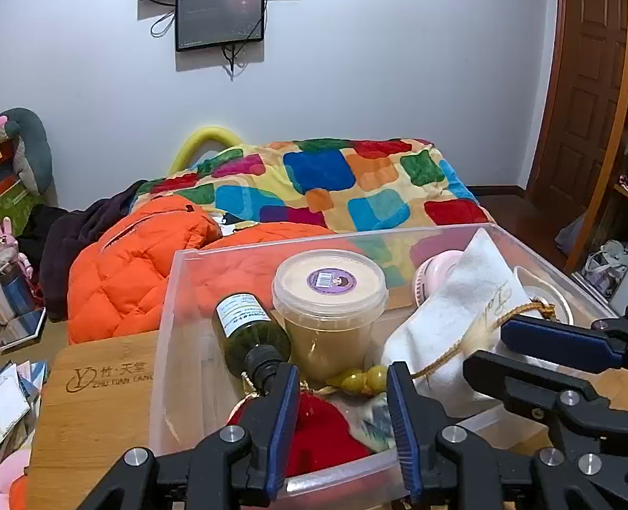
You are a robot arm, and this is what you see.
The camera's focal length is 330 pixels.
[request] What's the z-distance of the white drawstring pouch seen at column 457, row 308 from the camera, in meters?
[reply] Depth: 0.177 meters.
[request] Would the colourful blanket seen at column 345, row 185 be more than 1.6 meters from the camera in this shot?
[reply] no
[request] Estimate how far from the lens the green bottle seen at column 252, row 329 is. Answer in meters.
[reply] It's roughly 0.180 meters from the lens.
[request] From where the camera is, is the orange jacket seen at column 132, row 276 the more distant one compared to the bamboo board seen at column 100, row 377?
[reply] yes
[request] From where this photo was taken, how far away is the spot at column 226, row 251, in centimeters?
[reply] About 20.4 centimeters.
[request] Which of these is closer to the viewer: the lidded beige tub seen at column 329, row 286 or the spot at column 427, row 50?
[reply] the lidded beige tub seen at column 329, row 286
